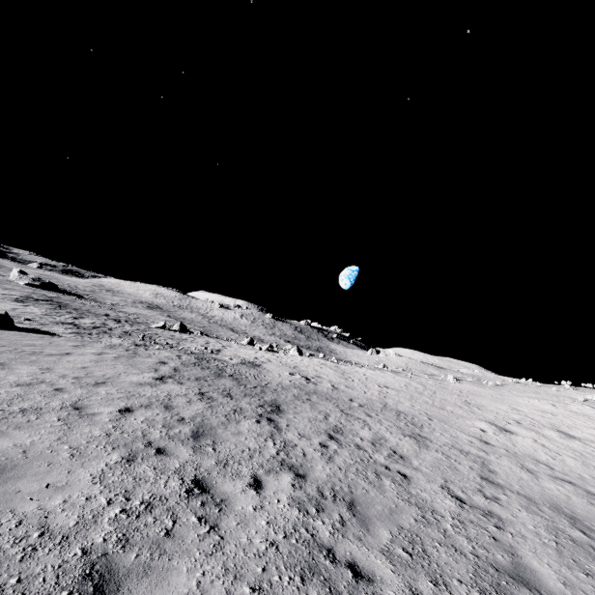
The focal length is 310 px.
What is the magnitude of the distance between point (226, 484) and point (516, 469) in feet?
30.7

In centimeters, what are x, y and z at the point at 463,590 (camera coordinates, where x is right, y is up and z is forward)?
(232, -413, 429)

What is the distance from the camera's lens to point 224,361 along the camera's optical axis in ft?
64.1

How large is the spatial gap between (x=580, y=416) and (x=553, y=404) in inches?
87.6

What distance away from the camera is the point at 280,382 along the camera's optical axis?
16478 millimetres

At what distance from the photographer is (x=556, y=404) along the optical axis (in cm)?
1914

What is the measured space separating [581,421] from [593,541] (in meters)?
13.4

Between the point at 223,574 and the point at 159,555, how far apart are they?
2.63 feet

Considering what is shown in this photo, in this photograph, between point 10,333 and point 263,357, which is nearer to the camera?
point 10,333

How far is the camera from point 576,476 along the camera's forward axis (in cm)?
989

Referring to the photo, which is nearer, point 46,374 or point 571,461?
point 46,374

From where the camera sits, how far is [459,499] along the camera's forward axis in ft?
23.1

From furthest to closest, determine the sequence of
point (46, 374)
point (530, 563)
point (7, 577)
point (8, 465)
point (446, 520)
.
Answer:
point (46, 374) → point (446, 520) → point (530, 563) → point (8, 465) → point (7, 577)

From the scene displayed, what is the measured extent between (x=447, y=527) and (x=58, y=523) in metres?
6.34

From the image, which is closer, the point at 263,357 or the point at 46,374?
the point at 46,374

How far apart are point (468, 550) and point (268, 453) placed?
421cm

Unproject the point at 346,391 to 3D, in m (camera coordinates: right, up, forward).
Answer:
(2.73, -5.33, 17.21)

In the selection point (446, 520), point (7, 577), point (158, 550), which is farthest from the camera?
point (446, 520)

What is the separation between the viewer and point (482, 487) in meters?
7.93

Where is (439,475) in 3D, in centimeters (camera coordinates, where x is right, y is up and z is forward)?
(377, -478, 816)

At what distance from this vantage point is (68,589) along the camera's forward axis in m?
3.08

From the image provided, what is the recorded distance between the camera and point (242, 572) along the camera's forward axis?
379 centimetres

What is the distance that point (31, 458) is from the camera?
500 centimetres
